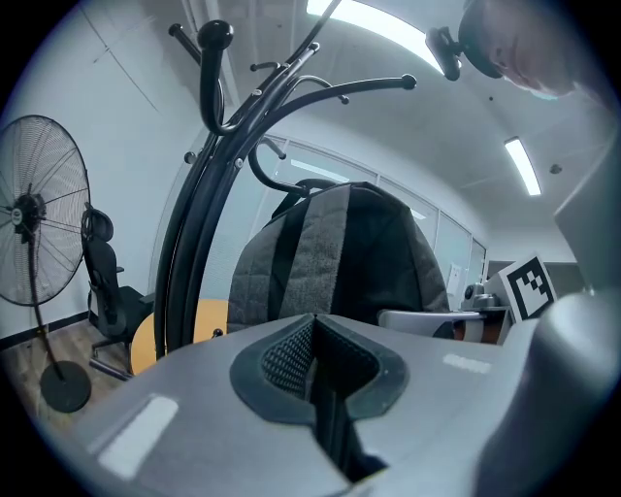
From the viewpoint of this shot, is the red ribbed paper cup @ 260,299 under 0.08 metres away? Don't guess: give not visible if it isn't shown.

not visible

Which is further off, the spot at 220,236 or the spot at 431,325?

The spot at 220,236.

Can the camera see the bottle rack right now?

No.

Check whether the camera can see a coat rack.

Yes.

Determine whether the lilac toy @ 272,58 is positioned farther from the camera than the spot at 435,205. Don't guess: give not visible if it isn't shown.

not visible

